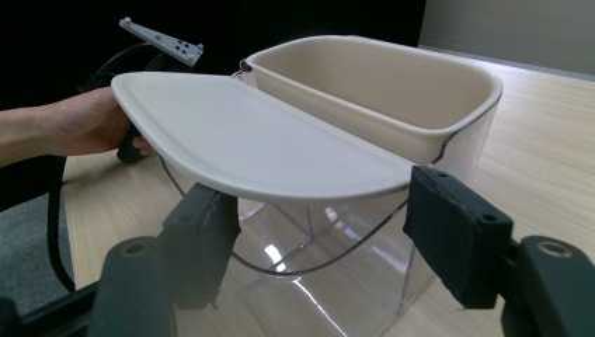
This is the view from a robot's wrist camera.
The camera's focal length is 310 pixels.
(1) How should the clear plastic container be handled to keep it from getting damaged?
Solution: Gently, without squeezing or dropping it
(2) Ranking the surface at (261,215) and the bin @ (337,280) by distance from the camera, which comes out farther?
Solution: The surface at (261,215)
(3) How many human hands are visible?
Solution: One
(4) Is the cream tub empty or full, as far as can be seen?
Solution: It looks empty
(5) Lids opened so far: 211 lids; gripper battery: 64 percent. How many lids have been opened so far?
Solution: So far, 211 lids have been opened.
